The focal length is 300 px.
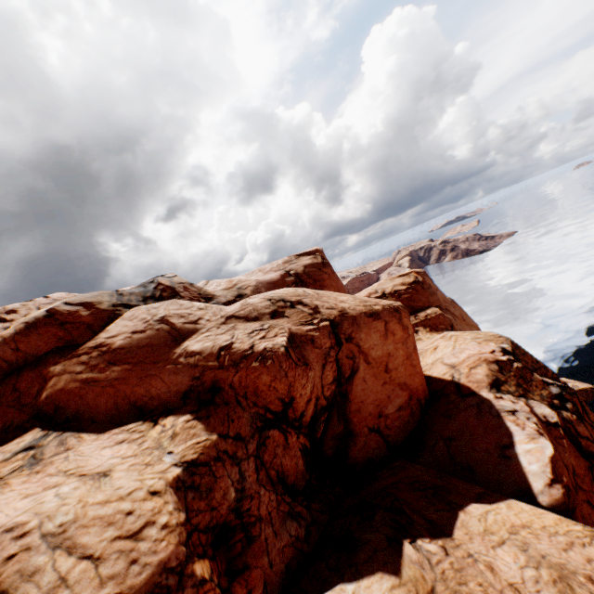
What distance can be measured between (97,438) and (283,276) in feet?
57.6

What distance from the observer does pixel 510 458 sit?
15.7m

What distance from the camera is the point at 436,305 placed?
39906 mm

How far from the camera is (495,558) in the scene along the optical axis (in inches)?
411

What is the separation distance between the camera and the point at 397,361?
20.6 metres

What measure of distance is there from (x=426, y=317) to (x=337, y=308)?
21.0 metres

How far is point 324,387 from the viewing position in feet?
54.1

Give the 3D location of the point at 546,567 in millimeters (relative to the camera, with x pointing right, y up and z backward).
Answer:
(8535, -9266, -10172)

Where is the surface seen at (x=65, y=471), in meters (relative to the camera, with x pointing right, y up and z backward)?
(-8.17, -6.14, -10.48)

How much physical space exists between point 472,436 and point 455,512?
7.04 meters

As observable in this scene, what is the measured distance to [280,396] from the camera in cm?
1466

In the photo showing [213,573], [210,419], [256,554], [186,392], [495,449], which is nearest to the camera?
[213,573]

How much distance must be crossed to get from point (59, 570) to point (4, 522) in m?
2.24

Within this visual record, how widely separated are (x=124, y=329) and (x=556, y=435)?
25221 mm

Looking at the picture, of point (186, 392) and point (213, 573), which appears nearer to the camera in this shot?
point (213, 573)

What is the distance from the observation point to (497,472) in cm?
1577

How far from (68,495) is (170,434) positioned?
3.87m

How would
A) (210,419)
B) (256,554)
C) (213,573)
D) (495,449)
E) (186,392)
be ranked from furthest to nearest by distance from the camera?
1. (495,449)
2. (186,392)
3. (210,419)
4. (256,554)
5. (213,573)

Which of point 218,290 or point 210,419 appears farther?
point 218,290

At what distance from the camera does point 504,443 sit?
16.3 metres

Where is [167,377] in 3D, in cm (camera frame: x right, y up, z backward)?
(-648, -402, -1486)

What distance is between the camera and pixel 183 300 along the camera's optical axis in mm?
20844

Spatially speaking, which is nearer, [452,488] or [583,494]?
[452,488]
